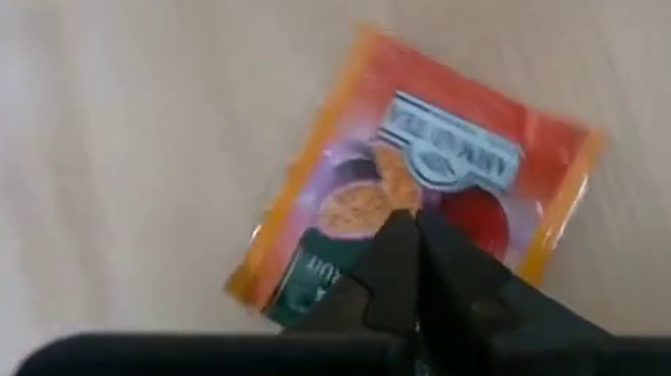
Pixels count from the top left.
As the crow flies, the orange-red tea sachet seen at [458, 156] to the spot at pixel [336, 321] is 67 mm.
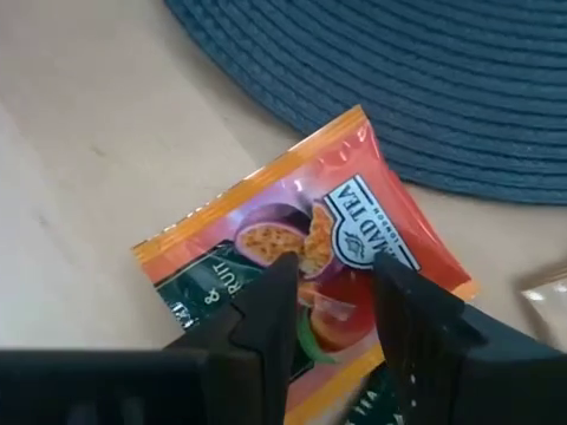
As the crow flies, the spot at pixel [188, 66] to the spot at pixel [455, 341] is 101 mm.
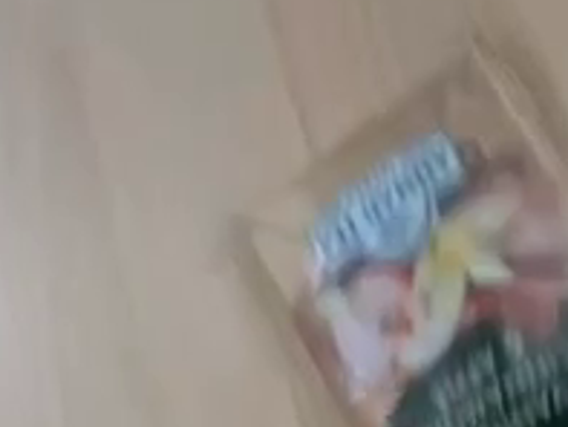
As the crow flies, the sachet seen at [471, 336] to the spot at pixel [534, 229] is 22 mm.
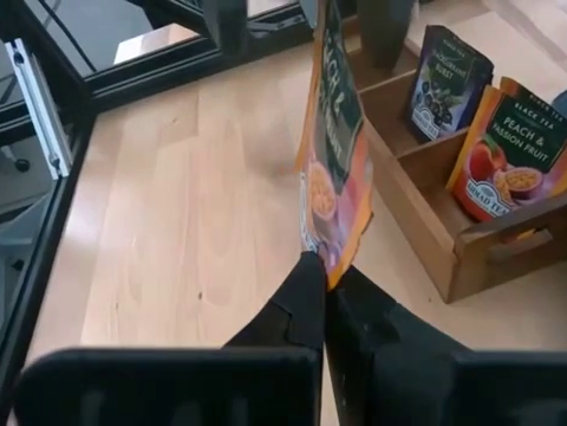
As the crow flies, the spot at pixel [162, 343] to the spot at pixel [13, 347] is 129 mm.
